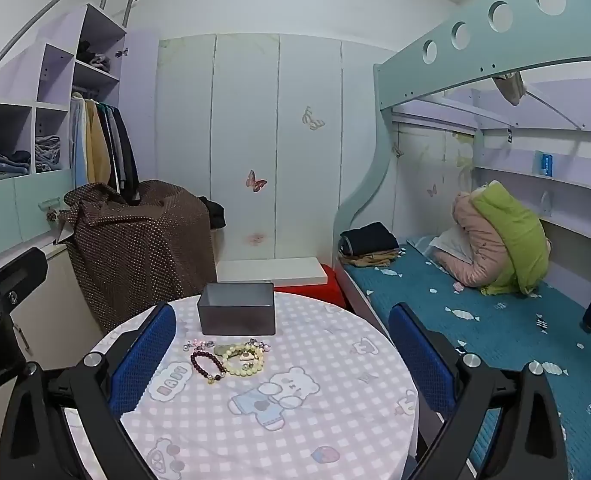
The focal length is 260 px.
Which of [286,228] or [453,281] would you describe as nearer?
[453,281]

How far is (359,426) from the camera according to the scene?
0.275 m

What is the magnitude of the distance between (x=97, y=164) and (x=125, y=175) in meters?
0.245

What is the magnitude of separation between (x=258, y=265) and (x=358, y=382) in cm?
126.2

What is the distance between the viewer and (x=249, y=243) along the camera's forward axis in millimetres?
1639

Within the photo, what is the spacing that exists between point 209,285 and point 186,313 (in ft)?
0.294

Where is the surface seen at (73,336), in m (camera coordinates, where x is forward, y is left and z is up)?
(0.714, 0.860, -0.395)

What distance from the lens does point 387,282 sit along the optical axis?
1.264 meters

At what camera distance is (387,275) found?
1340 mm

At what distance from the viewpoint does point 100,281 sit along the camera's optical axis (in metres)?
0.840

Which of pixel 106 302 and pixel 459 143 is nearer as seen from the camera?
pixel 106 302

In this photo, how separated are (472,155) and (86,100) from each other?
2.495 meters

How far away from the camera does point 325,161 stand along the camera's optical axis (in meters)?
1.548

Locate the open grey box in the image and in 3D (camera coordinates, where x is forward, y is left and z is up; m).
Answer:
(237, 309), at (0.453, 0.102, -0.125)

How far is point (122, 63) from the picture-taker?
1083 mm

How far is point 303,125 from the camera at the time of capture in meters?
1.468

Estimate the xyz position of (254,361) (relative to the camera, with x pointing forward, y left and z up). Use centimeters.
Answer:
(40.5, 6.6, -20.2)

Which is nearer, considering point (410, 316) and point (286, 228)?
point (410, 316)
